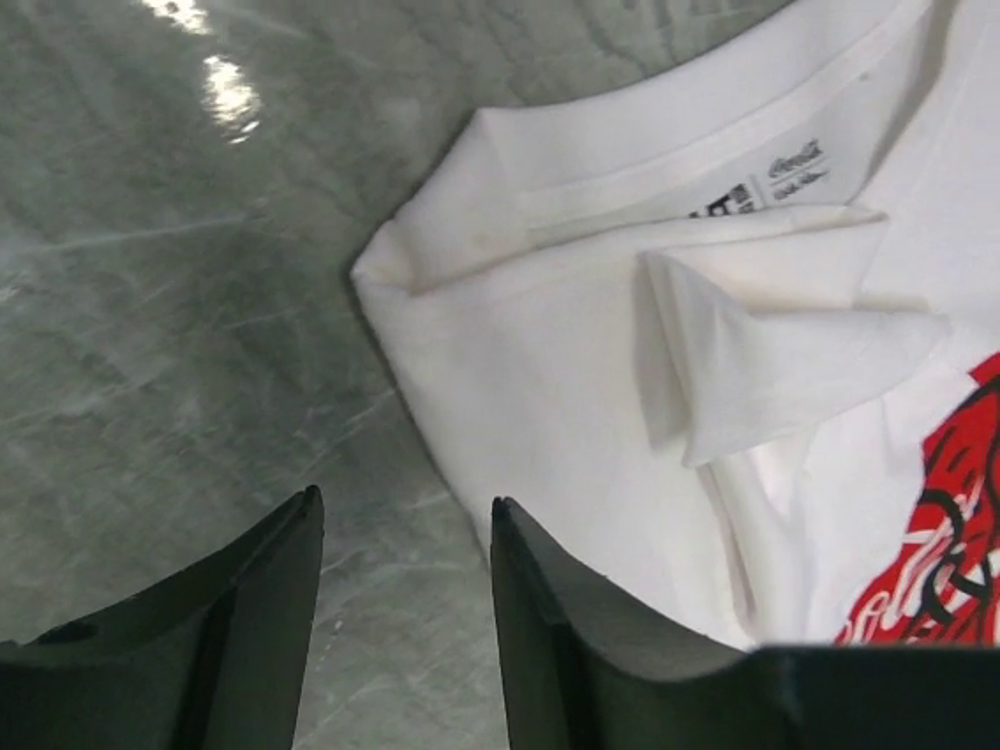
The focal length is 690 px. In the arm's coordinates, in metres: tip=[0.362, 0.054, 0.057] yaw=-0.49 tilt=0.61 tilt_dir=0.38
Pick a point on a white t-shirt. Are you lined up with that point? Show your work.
White t-shirt: pixel (708, 389)
Going straight down, the gripper lands at: (344, 429)
Offset right in the picture ≈ 0.095 m
Offset up in the picture ≈ 0.009 m
Picture right, in the arm's axes = (cos(yaw), sin(yaw)) = (cos(-0.49), sin(-0.49)) = (0.882, -0.471)
Picture up, in the arm's axes = (-sin(yaw), cos(yaw)) = (0.471, 0.882)
Move = offset right × picture right + offset up × picture up = 0.095 × (0.882, -0.471) + 0.009 × (0.471, 0.882) = (0.088, -0.037) m
Goal = tip + move = (0.362, 0.054) + (0.088, -0.037) = (0.450, 0.017) m
Distance to move = √(0.088² + (-0.037)²) = 0.095 m
Lined up (within 0.02 m)? 0.095 ≥ 0.02, so no
